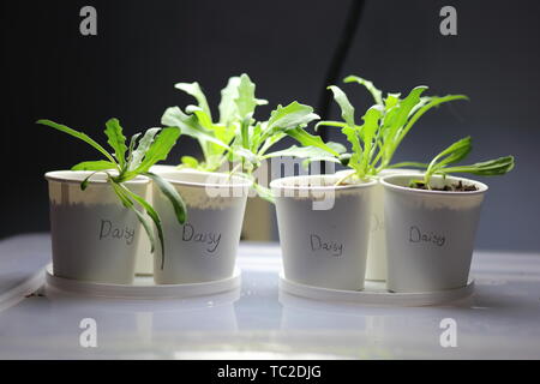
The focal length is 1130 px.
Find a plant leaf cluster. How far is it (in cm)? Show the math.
Location: (131, 169)
Endpoints: (49, 120), (179, 222)
Apparent size = √((179 − 49)² + (222 − 120)²) = 165 px
Actual size ≈ 12.0 cm
Depth = focal length × actual size ÷ apparent size = 1130 × 12.0 ÷ 165 = 82.2 cm
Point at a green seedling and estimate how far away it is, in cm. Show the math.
Location: (379, 125)
Endpoints: (339, 157), (463, 95)
Apparent size = √((463 − 339)² + (157 − 95)²) = 139 px
Actual size ≈ 10.7 cm
Depth = focal length × actual size ÷ apparent size = 1130 × 10.7 ÷ 139 = 87.0 cm
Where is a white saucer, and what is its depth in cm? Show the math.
Location: (142, 287)
Endpoints: (46, 285), (238, 287)
Apparent size = √((238 − 46)² + (287 − 285)²) = 192 px
Actual size ≈ 14.3 cm
Depth = focal length × actual size ÷ apparent size = 1130 × 14.3 ÷ 192 = 84.2 cm
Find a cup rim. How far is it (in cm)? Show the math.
Location: (409, 190)
Endpoints: (381, 181), (487, 189)
Apparent size = √((487 − 381)² + (189 − 181)²) = 106 px
Actual size ≈ 8.2 cm
Depth = focal length × actual size ÷ apparent size = 1130 × 8.2 ÷ 106 = 87.4 cm
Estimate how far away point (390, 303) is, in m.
0.84
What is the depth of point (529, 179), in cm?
106.3
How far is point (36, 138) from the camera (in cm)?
111.3
